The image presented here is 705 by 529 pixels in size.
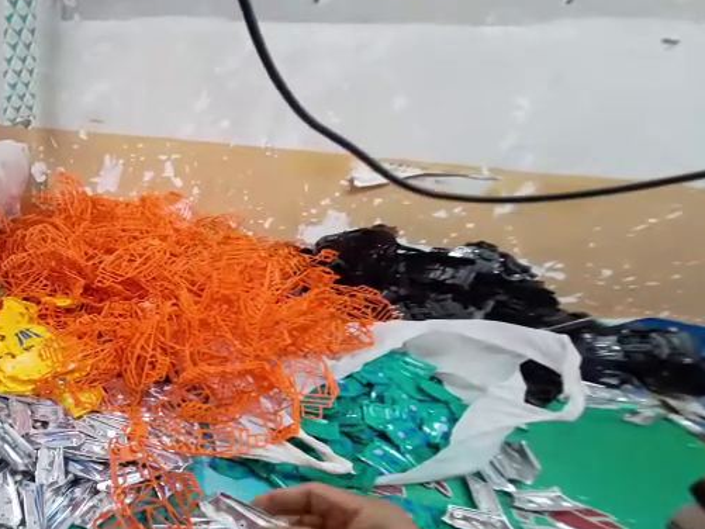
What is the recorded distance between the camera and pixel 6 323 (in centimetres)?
44.4

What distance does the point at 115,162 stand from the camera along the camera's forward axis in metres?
0.882

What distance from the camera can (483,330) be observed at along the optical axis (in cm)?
65.2

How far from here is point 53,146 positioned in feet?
2.792

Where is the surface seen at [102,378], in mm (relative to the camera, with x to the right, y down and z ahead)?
(-254, 161, 432)

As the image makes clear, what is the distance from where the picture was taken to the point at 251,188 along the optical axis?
3.079 ft

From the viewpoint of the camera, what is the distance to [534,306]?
0.860 m

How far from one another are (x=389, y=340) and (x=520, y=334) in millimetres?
128

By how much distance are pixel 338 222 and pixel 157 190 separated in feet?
1.196

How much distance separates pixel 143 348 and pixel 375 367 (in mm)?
290

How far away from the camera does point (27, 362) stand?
15.74 inches

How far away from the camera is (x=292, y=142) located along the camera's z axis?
908 millimetres

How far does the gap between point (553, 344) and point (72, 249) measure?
57.3cm

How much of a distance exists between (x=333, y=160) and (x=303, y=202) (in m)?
0.101

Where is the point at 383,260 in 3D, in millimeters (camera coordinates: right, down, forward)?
(43, -6, 851)

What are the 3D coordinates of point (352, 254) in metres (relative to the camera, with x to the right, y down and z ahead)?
(-0.003, -0.023, 0.849)

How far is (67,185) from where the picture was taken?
687mm
